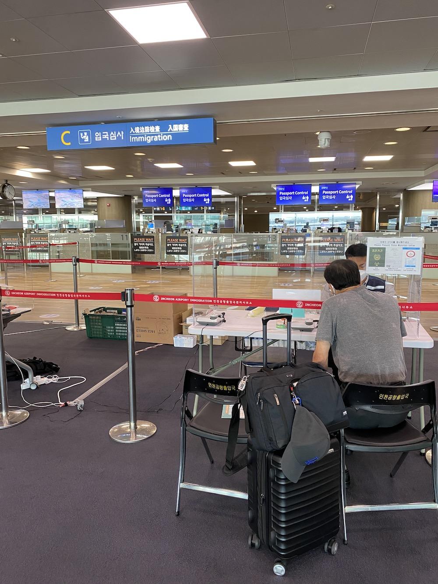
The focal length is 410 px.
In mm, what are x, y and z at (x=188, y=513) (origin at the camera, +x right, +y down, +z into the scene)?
(-161, 1186, 2184)

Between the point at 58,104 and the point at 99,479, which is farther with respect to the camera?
the point at 58,104

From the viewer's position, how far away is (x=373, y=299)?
7.14 ft

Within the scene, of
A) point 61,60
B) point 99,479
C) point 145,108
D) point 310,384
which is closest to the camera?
point 310,384

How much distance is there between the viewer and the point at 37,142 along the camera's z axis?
6.67m

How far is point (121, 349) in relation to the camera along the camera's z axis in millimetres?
5188

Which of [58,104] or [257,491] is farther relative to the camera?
[58,104]

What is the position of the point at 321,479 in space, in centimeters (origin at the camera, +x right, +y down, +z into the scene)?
(46, 84, 183)

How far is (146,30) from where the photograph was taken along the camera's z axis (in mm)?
3301

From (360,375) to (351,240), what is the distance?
5810 mm

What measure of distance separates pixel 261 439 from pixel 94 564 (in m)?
0.96

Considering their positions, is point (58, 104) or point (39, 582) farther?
point (58, 104)

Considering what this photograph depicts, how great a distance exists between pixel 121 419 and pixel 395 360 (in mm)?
2151

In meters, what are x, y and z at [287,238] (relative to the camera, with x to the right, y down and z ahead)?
(1.73, -1.37, 10.37)

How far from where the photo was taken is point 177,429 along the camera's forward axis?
3.12 m

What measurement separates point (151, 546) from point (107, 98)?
15.2ft

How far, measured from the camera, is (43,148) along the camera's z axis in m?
8.04

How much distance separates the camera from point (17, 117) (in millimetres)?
5176

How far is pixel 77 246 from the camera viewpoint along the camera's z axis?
1390 cm

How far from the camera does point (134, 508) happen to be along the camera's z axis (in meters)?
2.21

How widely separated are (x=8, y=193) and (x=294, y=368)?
11.9 metres

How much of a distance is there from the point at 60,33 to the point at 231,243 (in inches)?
365

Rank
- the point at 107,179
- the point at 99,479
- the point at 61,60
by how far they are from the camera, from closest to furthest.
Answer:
1. the point at 99,479
2. the point at 61,60
3. the point at 107,179
